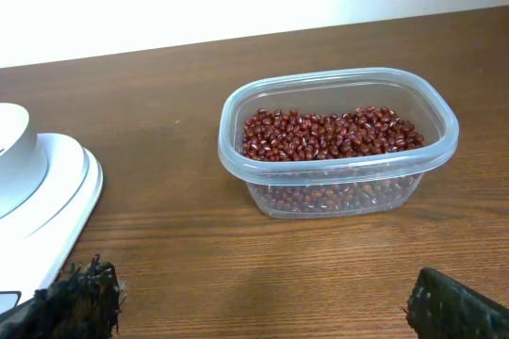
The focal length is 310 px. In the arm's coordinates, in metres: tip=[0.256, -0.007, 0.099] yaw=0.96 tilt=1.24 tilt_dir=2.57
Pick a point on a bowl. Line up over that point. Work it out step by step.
Bowl: pixel (6, 180)
Going straight down, the gripper lands: below the picture
Offset right in the picture ≈ -0.194 m
Offset up in the picture ≈ 0.104 m
Picture right, in the arm's axes = (cos(yaw), sin(yaw)) = (cos(0.96), sin(0.96)) = (0.574, 0.819)
Picture up, in the arm's axes = (-sin(yaw), cos(yaw)) = (-0.819, 0.574)
Move = offset right × picture right + offset up × picture up = -0.194 × (0.574, 0.819) + 0.104 × (-0.819, 0.574) = (-0.197, -0.099) m
New position = tip + move = (0.256, -0.007) + (-0.197, -0.099) = (0.059, -0.106) m
Length of the move = √((-0.197)² + (-0.099)²) = 0.220 m
Lined up before the move (within 0.02 m)? 0.220 ≥ 0.02, so no
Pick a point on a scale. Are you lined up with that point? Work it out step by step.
Scale: pixel (21, 246)
Going straight down, the gripper lands: below the picture
Offset right in the picture ≈ -0.196 m
Offset up in the picture ≈ 0.078 m
Picture right, in the arm's axes = (cos(yaw), sin(yaw)) = (cos(0.96), sin(0.96)) = (0.574, 0.819)
Picture up, in the arm's axes = (-sin(yaw), cos(yaw)) = (-0.819, 0.574)
Move = offset right × picture right + offset up × picture up = -0.196 × (0.574, 0.819) + 0.078 × (-0.819, 0.574) = (-0.176, -0.116) m
New position = tip + move = (0.256, -0.007) + (-0.176, -0.116) = (0.080, -0.123) m
Length of the move = √((-0.176)² + (-0.116)²) = 0.211 m
Lined up (within 0.02 m)? 0.211 ≥ 0.02, so no
